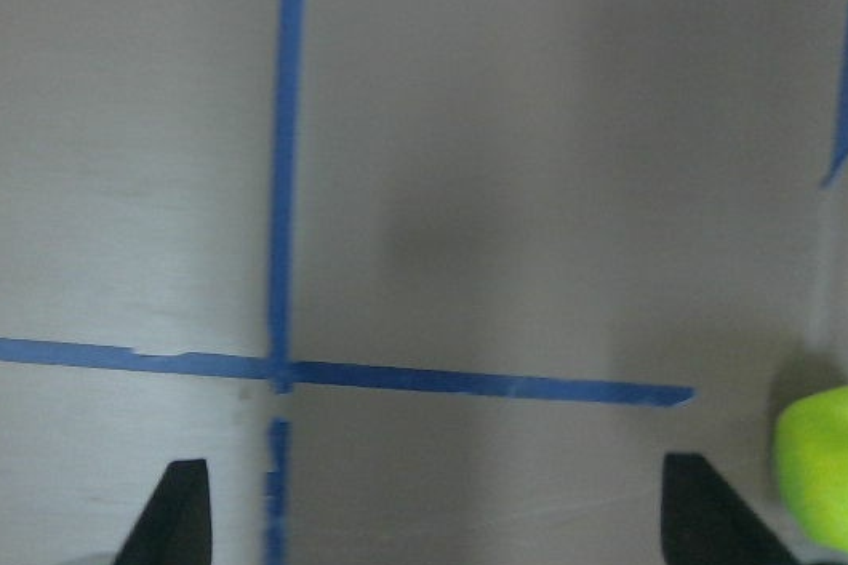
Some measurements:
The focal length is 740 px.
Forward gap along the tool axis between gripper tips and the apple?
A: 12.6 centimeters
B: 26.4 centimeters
A
